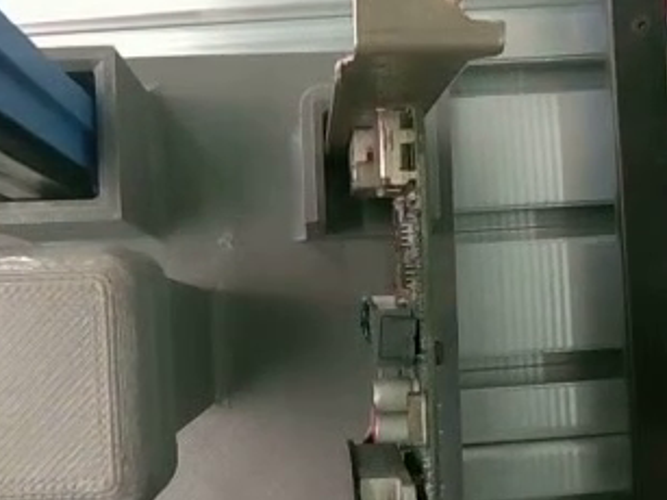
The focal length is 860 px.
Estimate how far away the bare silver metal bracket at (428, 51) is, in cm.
11.2
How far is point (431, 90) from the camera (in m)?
0.131
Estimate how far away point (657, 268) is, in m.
0.215
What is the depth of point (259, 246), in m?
0.226
